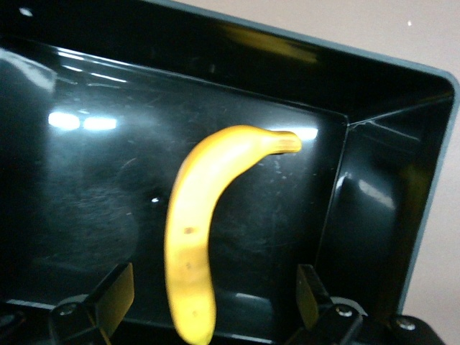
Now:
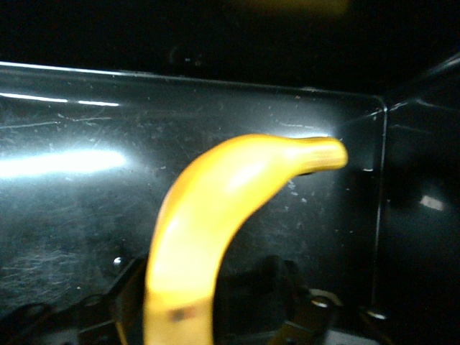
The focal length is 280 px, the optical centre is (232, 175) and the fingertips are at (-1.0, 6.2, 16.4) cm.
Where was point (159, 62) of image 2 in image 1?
[185, 67]
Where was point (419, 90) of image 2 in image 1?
[372, 115]
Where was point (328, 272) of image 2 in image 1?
[292, 226]
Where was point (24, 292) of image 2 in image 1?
[93, 211]
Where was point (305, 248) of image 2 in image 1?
[280, 209]
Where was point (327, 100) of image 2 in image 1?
[311, 112]
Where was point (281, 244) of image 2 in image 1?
[265, 204]
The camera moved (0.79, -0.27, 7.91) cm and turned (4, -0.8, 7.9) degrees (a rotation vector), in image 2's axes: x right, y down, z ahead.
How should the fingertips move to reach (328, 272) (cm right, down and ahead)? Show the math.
Match in image 1: (292, 226)
Lens distortion: small
Corrected for the turn = (292, 226) rotated by (-4, 0.8, -7.9) degrees = (305, 237)
Shift in y = 237 - 272 = -35 px
Pixels from centre = 237 - 175 = 62 px
Depth = (focal length * move down - pixels from centre * move ahead) / shift = (280 * (-0.27) - 62 * 7.91) / (-35) = (-75.6 - 490.42) / (-35) = -566.02 / (-35) = 16.2 cm
Right of the camera = (x - centre x) * depth / focal length = (328 - 232) * 16.2 / 280 = 5.6 cm
Down from the camera = (y - centre y) * depth / focal length = (272 - 175) * 16.2 / 280 = 5.6 cm
Offset = (right, down, depth) - fingertips = (5.6, 5.6, 16.2) - (-1.0, 6.2, 16.4) = (6.6, -0.6, -0.2) cm
Would the fingertips close on that exact spot? no
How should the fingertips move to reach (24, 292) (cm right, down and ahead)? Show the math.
Match in image 1: (93, 211)
Lens distortion: small
Corrected for the turn = (93, 211) rotated by (-4, 0.8, -7.9) degrees = (104, 249)
Shift in x = 104 - 24 = 80 px
Pixels from centre = 104 - 232 = -128 px
Depth = (focal length * move right - pixels from centre * move ahead) / shift = (280 * 0.79 - (-128) * 7.91) / 80 = (221.2 - (-1012.48)) / 80 = 1233.68 / 80 = 15.4 cm
Right of the camera ~ -11.6 cm
Down from the camera ~ 6.5 cm
Offset = (right, down, depth) - fingertips = (-11.6, 6.5, 15.4) - (-1.0, 6.2, 16.4) = (-10.6, 0.3, -1.0) cm
Would the fingertips close on that exact spot? no
